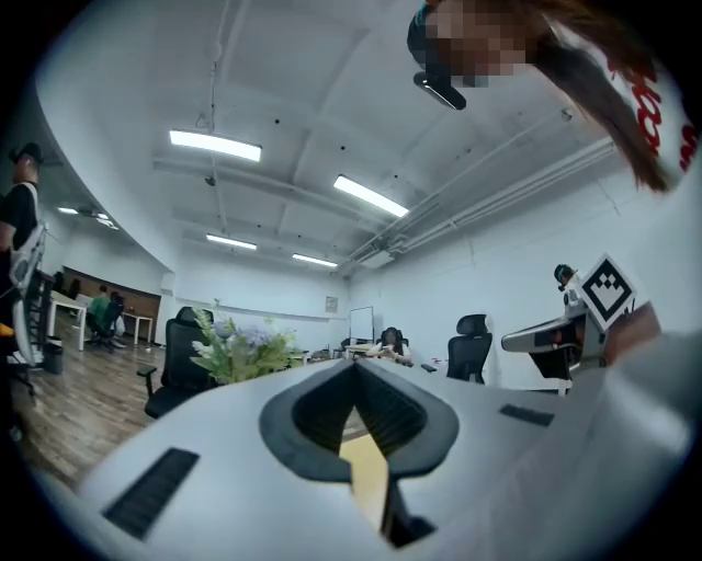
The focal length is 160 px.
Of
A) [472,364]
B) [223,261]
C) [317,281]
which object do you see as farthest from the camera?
[317,281]

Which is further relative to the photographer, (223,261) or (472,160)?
(223,261)

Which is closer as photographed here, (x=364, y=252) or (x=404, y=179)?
(x=404, y=179)

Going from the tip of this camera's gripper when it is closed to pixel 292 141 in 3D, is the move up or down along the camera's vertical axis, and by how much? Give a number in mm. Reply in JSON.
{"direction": "up", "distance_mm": 2126}

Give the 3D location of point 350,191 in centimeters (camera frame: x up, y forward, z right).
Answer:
(115.8, 199.5, -0.9)

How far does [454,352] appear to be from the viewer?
3.946 ft

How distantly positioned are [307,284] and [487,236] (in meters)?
4.900

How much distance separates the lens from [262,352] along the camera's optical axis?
0.794 ft

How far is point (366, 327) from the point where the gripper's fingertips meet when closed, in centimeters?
435.8

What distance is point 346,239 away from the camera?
4.348 meters

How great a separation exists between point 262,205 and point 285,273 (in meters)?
2.389

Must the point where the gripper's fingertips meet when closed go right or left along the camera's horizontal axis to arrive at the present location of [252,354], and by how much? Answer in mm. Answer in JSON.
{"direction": "left", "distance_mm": 163}

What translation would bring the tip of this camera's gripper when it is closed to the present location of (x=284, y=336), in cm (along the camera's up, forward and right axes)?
(-4.5, 15.2, -12.1)

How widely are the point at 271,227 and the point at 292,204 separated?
3.486 ft

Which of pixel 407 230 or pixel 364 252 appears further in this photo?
pixel 364 252

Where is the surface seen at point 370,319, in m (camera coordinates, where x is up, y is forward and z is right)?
(-1.047, 4.243, 0.501)

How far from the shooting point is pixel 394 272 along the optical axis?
4176 millimetres

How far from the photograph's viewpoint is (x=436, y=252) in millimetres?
3159

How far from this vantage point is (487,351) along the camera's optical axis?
1178mm

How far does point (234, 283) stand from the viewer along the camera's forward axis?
13.731 feet

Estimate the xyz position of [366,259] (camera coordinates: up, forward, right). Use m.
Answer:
(0.525, 4.136, 0.400)

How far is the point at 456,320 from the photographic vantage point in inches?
99.19

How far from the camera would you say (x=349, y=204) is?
3152 mm

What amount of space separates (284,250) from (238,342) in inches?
197.52

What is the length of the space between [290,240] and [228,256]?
2.083 meters

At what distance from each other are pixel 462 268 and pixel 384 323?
7.570ft

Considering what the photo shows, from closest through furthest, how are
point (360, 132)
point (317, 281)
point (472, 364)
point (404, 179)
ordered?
point (472, 364) < point (360, 132) < point (404, 179) < point (317, 281)
